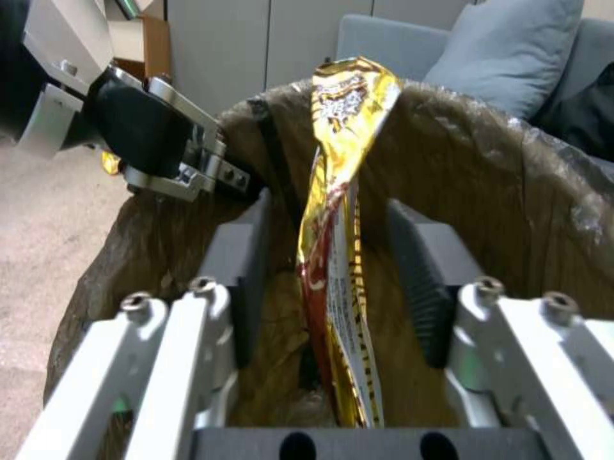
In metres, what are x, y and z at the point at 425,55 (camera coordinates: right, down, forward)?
(0.596, -0.682, 1.578)

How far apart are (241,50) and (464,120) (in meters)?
1.796

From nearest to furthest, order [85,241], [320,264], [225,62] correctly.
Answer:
1. [320,264]
2. [85,241]
3. [225,62]

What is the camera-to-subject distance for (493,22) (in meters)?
1.098

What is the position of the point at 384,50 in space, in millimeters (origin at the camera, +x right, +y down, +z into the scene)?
(392, -711, 1597)

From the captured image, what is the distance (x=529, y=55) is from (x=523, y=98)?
11.3 cm

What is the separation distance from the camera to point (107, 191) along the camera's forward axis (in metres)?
1.010

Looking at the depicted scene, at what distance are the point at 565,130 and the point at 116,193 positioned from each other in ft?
4.259

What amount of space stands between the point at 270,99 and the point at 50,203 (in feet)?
3.302

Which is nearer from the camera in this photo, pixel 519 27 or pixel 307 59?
pixel 519 27

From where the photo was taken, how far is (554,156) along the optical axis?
15.6 centimetres

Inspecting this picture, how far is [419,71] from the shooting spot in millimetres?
1587

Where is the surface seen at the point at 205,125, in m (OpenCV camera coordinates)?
(-0.061, -0.049, 0.186)

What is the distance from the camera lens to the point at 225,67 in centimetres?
178.1

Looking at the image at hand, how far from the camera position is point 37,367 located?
471mm

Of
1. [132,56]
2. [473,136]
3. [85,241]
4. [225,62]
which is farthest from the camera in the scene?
[225,62]

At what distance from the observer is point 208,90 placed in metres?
1.816

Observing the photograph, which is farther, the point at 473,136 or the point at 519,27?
the point at 519,27

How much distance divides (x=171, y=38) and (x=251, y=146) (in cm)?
182.9

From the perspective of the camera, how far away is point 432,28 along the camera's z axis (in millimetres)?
1560

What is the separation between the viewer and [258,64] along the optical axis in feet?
5.826

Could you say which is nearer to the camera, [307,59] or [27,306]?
[27,306]

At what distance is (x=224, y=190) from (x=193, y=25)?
1.821m
